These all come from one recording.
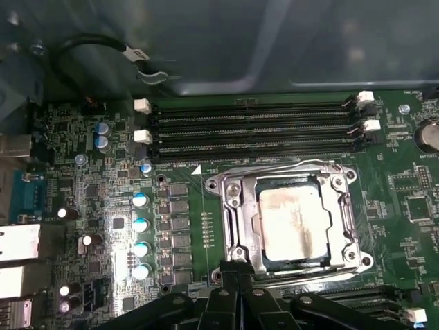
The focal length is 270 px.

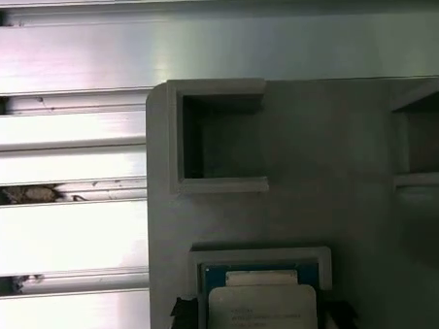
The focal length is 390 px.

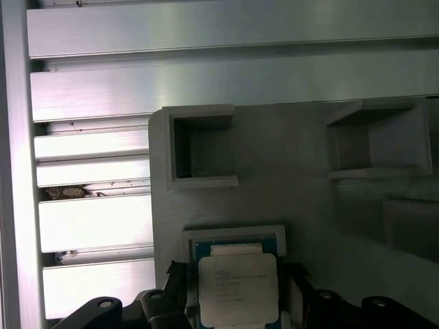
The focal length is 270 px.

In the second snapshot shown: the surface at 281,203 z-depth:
0.166 m
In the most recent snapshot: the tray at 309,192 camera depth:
0.164 m
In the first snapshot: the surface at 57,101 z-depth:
0.185 m
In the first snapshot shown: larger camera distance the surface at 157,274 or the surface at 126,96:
The surface at 126,96
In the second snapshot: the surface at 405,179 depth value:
0.159 m
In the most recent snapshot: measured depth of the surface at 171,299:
0.101 m
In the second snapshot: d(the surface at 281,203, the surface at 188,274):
0.049 m
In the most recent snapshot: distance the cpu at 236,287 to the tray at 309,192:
0.070 m
